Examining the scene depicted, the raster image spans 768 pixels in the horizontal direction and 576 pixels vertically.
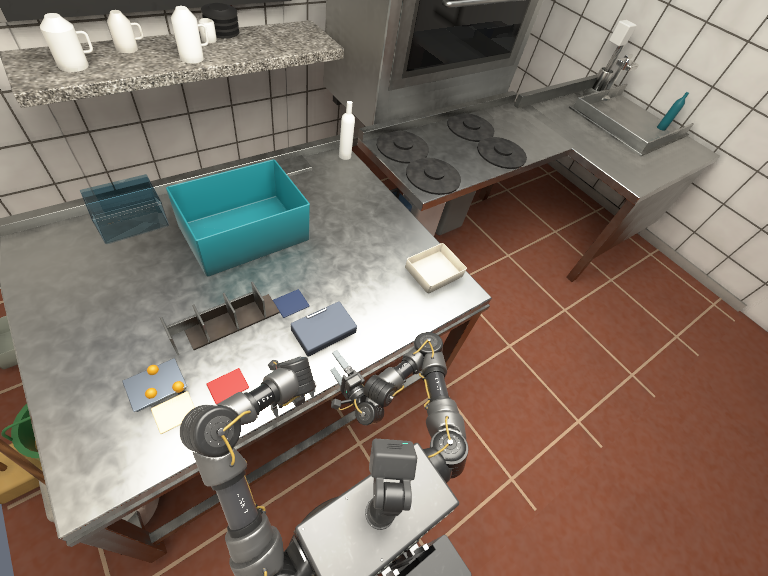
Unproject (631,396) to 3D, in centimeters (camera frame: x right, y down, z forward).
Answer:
(160.3, 70.3, 268.4)

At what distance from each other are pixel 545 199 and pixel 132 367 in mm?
3545

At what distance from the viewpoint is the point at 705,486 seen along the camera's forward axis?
2391mm

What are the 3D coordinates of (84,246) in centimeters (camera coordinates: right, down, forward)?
(-124.1, -17.2, 171.7)

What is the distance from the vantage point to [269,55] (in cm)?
219.6

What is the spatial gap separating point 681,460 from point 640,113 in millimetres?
2548

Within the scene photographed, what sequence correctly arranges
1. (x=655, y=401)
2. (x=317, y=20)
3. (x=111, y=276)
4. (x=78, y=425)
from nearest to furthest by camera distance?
(x=78, y=425), (x=111, y=276), (x=655, y=401), (x=317, y=20)

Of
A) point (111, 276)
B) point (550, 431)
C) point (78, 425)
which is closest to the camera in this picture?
point (78, 425)

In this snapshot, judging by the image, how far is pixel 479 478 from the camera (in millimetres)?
2228

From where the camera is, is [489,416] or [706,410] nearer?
[489,416]

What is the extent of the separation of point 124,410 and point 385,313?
982mm

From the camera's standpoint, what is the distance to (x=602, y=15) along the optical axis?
10.890 feet

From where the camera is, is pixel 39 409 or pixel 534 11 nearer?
pixel 39 409

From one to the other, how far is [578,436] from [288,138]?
3.041 metres

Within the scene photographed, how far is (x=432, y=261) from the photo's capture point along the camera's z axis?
6.423ft

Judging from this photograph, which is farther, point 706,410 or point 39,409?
point 706,410

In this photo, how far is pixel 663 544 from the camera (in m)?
2.165

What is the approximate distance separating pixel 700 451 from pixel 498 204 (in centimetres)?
228.1

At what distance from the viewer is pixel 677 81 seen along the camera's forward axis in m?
3.081

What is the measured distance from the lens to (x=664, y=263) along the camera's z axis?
11.610 feet

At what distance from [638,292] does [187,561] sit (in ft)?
11.251

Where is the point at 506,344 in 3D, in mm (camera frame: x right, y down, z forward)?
(823, 380, 2784)

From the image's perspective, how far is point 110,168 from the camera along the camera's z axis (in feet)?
9.124
